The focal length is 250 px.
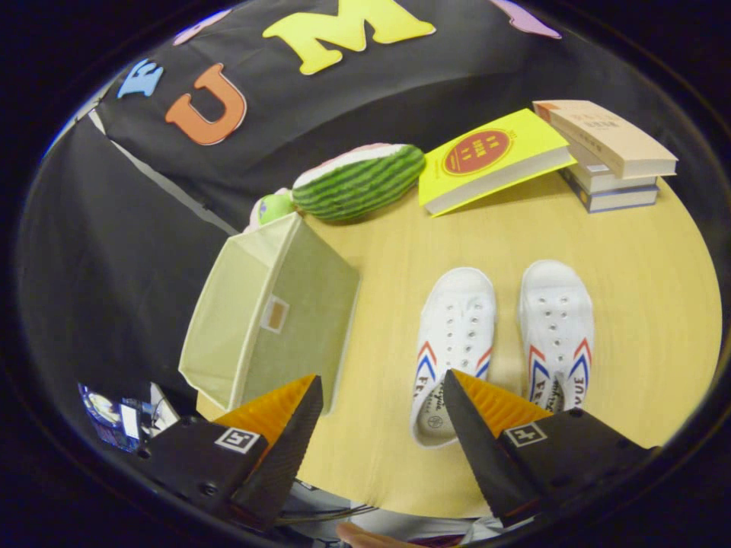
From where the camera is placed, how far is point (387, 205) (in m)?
0.51

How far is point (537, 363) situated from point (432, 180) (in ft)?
1.25

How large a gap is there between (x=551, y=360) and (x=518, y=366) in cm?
5.9

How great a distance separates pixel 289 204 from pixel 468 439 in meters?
0.62

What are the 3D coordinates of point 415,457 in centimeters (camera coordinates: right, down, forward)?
(5.8, 26.3, 21.6)

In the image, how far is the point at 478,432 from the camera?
0.07 metres

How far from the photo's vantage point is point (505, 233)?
327 millimetres

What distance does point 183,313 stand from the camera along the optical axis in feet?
2.85

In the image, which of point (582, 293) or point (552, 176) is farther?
point (552, 176)

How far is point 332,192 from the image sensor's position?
435mm

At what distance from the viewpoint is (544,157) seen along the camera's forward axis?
237 mm

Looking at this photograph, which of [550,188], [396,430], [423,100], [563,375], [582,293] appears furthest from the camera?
[423,100]

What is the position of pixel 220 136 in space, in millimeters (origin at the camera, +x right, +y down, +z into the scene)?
(-494, -527, 578)

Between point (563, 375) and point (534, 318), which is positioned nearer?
point (563, 375)

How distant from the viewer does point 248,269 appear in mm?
405

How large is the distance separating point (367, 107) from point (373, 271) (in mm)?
496

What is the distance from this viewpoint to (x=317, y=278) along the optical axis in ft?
1.06
